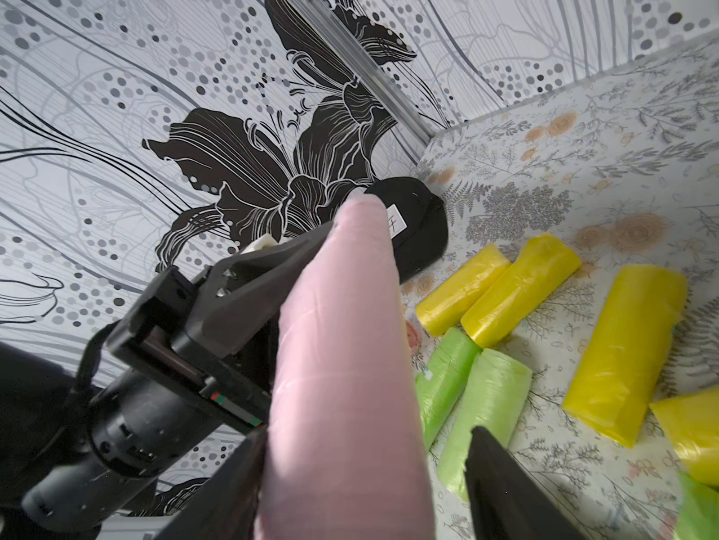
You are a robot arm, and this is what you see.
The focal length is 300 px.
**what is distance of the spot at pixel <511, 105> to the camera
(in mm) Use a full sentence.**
Seen from the camera, the spot at pixel <511, 105> lies at a depth of 581 mm.

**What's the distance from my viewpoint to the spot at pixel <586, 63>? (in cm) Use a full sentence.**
The estimated depth of the spot at pixel <586, 63> from the camera is 45.2 cm.

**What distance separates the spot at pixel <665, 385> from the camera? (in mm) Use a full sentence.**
The range from the camera to the spot at pixel <665, 385> is 233 mm.

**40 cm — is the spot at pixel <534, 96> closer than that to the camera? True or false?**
False.

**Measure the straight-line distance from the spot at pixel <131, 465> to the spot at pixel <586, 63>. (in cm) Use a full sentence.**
The distance of the spot at pixel <131, 465> from the spot at pixel <586, 63> is about 67.7 cm.

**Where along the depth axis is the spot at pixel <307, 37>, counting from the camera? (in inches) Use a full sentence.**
The distance between the lens and the spot at pixel <307, 37> is 25.4 in.

